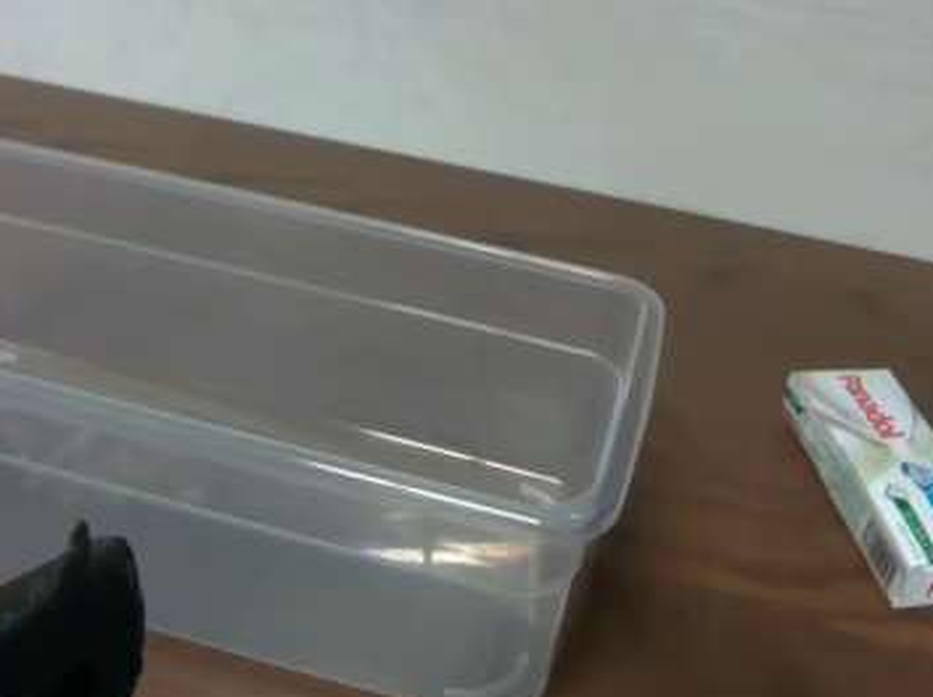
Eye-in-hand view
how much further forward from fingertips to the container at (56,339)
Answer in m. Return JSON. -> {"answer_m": 0.262}
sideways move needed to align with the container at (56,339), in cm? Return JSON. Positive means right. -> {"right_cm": -22.5}
